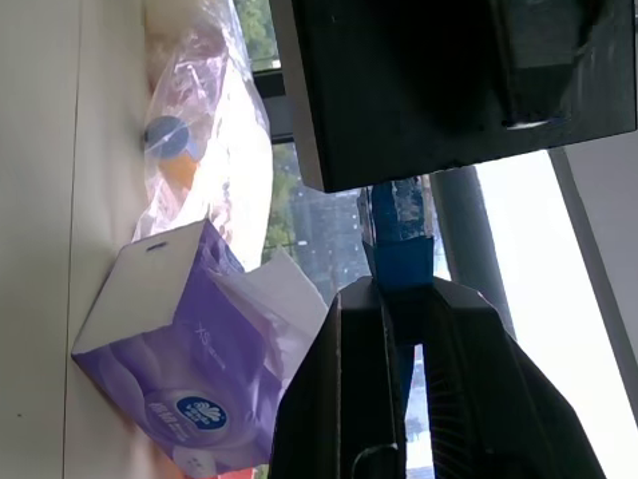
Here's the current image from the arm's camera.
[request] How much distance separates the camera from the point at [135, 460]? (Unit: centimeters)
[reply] about 28.1 cm
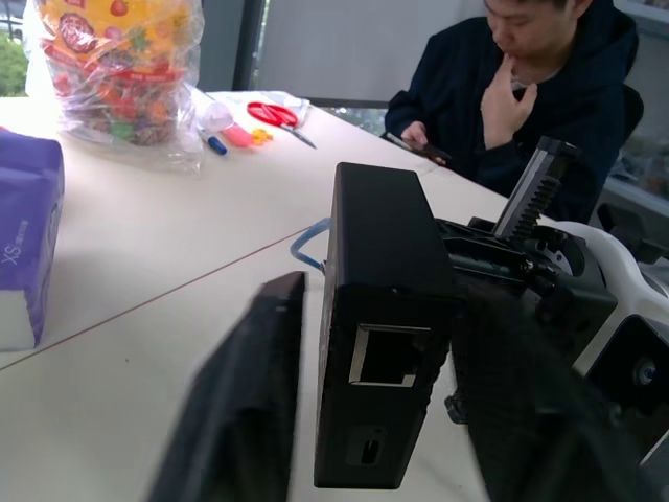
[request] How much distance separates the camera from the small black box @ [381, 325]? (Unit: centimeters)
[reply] about 7.9 cm
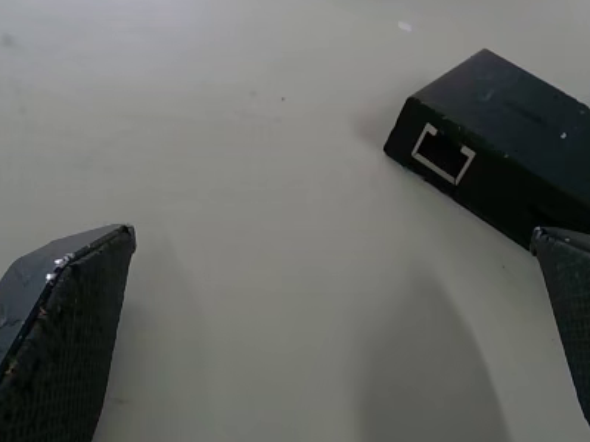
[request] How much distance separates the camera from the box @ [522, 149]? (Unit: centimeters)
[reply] about 13.7 cm
